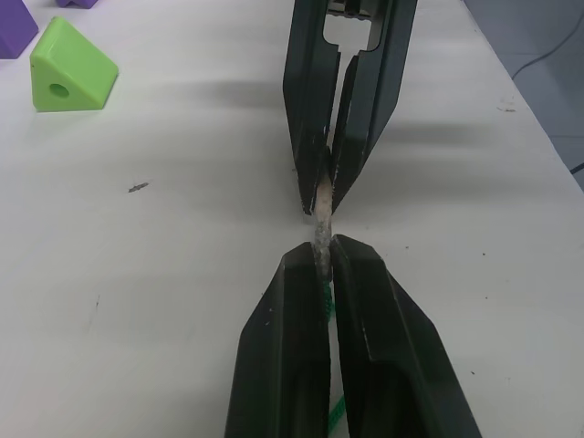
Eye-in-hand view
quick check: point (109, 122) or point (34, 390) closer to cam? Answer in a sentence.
When point (109, 122) and point (34, 390) are compared by distance to the camera, the closer is point (34, 390).
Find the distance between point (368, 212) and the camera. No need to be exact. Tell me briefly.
The scene depth at point (368, 212) is 0.13 metres.
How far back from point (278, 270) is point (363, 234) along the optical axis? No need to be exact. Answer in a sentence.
The distance from the camera to point (363, 234) exceeds that to point (278, 270) by 0.04 metres.
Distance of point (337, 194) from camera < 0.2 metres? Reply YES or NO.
YES
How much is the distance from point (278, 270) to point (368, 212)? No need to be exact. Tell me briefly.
distance from point (278, 270) to point (368, 212) is roughly 0.06 metres
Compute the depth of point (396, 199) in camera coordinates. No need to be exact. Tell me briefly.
The distance between the lens and point (396, 199) is 0.13 metres.
